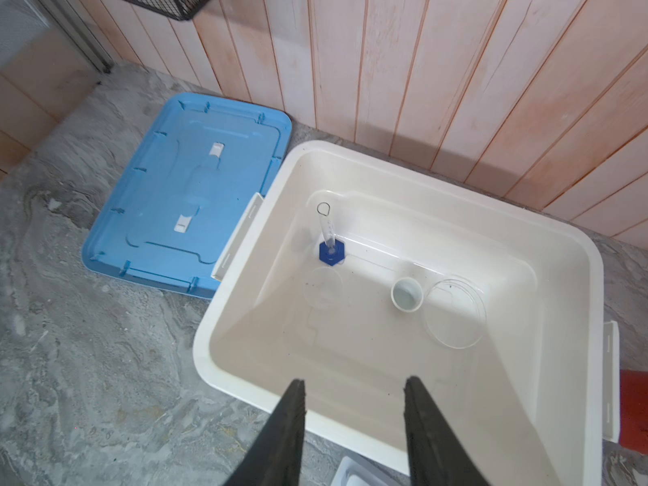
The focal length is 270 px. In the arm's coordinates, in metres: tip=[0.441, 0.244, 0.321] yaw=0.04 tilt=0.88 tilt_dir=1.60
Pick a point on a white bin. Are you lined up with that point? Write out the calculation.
White bin: at (517, 389)
Going straight down, the gripper lands at: (347, 372)
Offset right in the picture ≈ 0.169 m
Offset up in the picture ≈ -0.013 m
Picture right, in the arm's axes = (cos(yaw), sin(yaw)) = (cos(0.04), sin(0.04)) = (0.999, 0.040)
Picture up, in the arm's axes = (-sin(yaw), cos(yaw)) = (-0.040, 0.999)
Move = offset right × picture right + offset up × picture up = 0.169 × (0.999, 0.040) + (-0.013) × (-0.040, 0.999) = (0.169, -0.006) m
Target = tip + move = (0.441, 0.244) + (0.169, -0.006) = (0.610, 0.238) m
Distance to move = √(0.169² + (-0.006)²) = 0.169 m
Lined up (within 0.02 m)? 0.169 ≥ 0.02, so no
